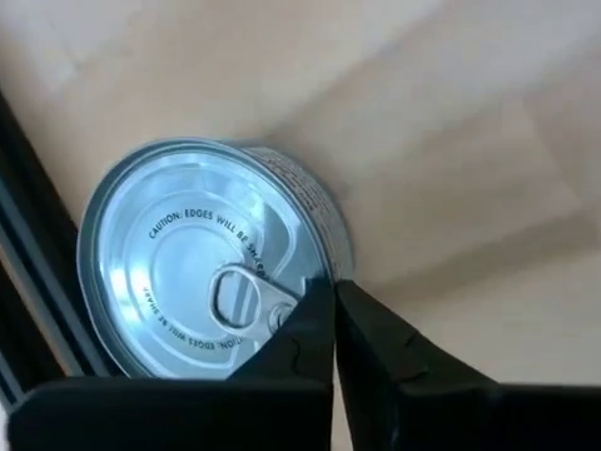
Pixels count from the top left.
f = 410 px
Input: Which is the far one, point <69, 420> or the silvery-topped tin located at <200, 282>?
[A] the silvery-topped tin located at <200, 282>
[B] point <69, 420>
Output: [A] the silvery-topped tin located at <200, 282>
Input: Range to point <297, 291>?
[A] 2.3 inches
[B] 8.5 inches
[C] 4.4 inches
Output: [C] 4.4 inches
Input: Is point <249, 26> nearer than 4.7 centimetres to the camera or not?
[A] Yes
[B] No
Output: [B] No
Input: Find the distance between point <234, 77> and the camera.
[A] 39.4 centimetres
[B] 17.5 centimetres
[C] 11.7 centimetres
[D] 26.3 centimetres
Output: [C] 11.7 centimetres
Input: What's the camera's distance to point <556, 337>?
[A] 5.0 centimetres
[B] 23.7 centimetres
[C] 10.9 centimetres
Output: [C] 10.9 centimetres
